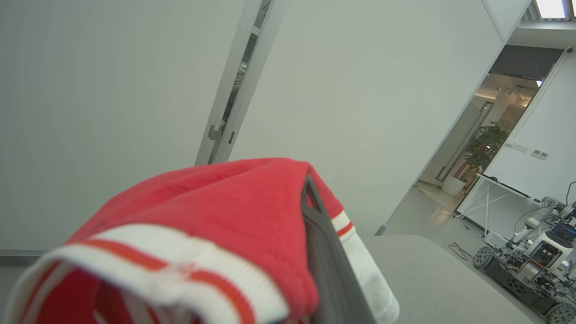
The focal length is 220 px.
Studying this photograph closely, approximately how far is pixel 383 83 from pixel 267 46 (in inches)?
16.48

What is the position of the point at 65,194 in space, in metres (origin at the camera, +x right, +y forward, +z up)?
(-0.517, 0.492, -0.076)

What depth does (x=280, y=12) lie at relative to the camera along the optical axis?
50.5 cm

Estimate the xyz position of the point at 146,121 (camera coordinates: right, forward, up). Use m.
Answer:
(-0.322, 0.498, 0.093)

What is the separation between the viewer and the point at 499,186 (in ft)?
8.616

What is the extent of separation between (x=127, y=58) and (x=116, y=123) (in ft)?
0.467

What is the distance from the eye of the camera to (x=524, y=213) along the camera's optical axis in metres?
2.356

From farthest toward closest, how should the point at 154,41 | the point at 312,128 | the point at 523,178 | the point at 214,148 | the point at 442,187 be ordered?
1. the point at 442,187
2. the point at 523,178
3. the point at 312,128
4. the point at 214,148
5. the point at 154,41

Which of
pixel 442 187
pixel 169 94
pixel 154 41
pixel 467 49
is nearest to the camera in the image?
pixel 154 41

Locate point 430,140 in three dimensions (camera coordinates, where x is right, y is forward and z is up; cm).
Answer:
(65.8, 99.9, 9.8)

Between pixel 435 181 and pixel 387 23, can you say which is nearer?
pixel 387 23

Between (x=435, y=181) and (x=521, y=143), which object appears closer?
(x=521, y=143)

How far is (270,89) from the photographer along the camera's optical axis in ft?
1.922

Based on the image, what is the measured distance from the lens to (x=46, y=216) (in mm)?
493

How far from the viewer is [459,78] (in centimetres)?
86.8

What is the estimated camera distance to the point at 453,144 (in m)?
3.668

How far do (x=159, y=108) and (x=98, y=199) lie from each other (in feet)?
0.906

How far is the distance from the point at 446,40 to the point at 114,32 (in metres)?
0.976

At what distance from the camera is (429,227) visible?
2.239 m

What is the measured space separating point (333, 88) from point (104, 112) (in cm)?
57.9

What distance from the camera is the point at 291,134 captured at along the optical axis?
0.680 metres

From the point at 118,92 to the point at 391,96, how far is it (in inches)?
31.40

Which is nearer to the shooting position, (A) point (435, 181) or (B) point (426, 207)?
(B) point (426, 207)
